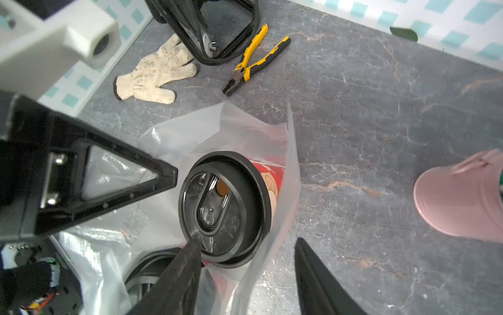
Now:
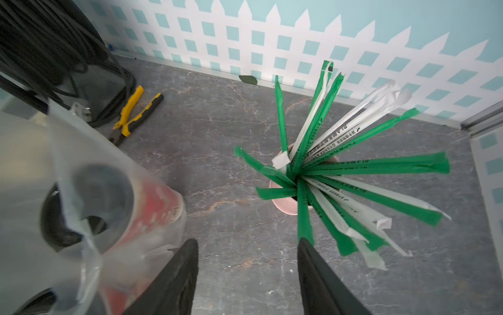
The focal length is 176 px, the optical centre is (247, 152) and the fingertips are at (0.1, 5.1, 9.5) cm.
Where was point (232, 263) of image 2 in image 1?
[346, 255]
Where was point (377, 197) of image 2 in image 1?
out of view
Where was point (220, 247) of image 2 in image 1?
[334, 231]
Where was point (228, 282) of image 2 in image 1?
[338, 272]
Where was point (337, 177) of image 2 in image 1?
out of view
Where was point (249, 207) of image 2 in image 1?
[378, 201]
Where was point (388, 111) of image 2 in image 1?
out of view
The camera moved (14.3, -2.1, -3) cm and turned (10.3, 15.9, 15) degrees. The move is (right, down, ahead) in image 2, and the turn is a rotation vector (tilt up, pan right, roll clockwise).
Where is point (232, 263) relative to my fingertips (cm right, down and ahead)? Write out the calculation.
Same point in image 1: (346, 255)
Lens distortion: small
Without the rotation = (346, 255) rotated by (-10.3, -15.9, -15) degrees = (322, 261)
Shift in x = 322 - 232 = 90 px
Pixels from centre = 322 - 247 = 75 px
Depth = (focal length · move right - pixels from centre · move ahead) / shift = (176 · 14.3 - 75 · (-3)) / 90 = (2516.8 - (-225)) / 90 = 2741.8 / 90 = 30.5 cm
Right of the camera ≈ -2.6 cm
Down from the camera ≈ 18.0 cm
Offset = (right, down, depth) - fingertips = (-2.6, 18.0, 30.5) - (0.1, 5.1, 9.5) = (-2.7, 12.9, 21.0) cm
Between the fingers? no
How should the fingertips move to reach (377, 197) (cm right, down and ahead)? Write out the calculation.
Same point in image 1: out of view, so can't triangulate
Depth ≈ 19.2 cm
Right of the camera ≈ 14.2 cm
Down from the camera ≈ 4.5 cm
Offset = (right, down, depth) - fingertips = (14.2, 4.5, 19.2) - (0.1, 5.1, 9.5) = (14.1, -0.6, 9.7) cm
Between the fingers? no
